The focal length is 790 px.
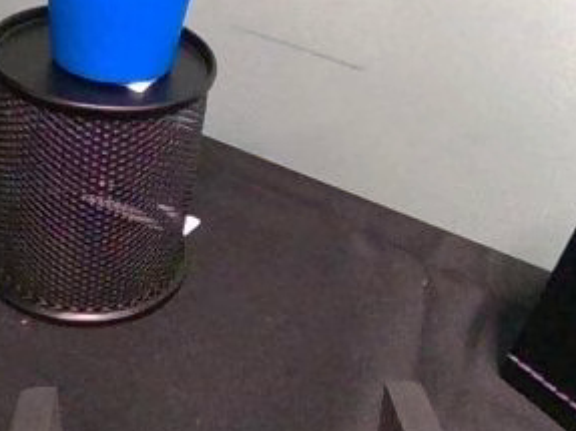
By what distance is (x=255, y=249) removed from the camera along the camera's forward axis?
36.2 cm

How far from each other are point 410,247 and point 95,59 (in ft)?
0.64

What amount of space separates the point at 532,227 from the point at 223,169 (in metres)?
0.35

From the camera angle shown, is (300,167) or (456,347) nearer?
(456,347)

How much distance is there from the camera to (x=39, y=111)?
0.24 m

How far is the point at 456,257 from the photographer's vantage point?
1.288ft

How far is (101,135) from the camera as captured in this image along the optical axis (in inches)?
9.83

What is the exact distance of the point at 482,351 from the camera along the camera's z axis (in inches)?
13.54

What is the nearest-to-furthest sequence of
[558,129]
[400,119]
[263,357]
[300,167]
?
[263,357]
[558,129]
[400,119]
[300,167]

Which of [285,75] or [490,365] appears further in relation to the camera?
[285,75]

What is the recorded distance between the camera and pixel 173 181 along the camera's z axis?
28.1 centimetres

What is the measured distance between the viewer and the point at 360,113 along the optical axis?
0.68 metres

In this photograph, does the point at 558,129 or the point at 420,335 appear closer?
the point at 420,335

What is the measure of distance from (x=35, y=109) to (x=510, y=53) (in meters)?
0.45

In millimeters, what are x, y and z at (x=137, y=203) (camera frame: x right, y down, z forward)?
(-53, -4, 273)

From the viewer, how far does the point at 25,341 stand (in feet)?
0.94

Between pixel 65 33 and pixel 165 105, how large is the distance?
4.2 cm

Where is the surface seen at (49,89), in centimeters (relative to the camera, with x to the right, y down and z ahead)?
(-7.7, -4.1, 24.6)

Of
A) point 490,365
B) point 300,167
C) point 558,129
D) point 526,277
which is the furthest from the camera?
point 300,167

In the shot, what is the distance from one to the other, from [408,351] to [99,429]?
131 mm

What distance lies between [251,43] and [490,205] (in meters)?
0.24

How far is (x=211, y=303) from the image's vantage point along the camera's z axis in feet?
1.07

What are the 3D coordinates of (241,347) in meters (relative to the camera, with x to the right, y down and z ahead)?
(-0.019, 0.051, 0.312)
